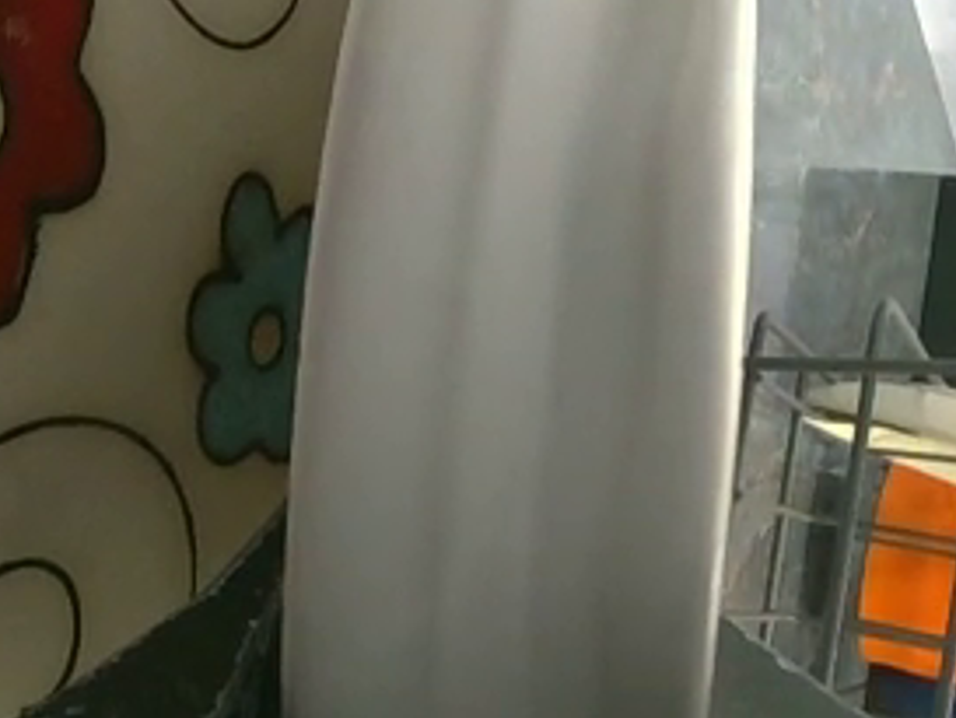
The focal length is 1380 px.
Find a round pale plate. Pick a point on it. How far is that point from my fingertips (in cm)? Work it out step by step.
Where the fingertips would meet: pixel (449, 502), depth ≈ 14.9 cm
Round pale plate: pixel (520, 380), depth ≈ 7.4 cm
Ahead = object depth − fingertip depth = 7.4 − 14.9 = -7.5 cm
Right of the fingertips ≈ 0.5 cm
Down from the fingertips ≈ -1.6 cm
Total distance = √(ahead² + right² + down²) = √((-7.5)² + 0.5² + (-1.6)²) = 7.7 cm
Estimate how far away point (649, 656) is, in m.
0.075
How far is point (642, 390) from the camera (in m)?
0.074
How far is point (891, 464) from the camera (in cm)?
53.5
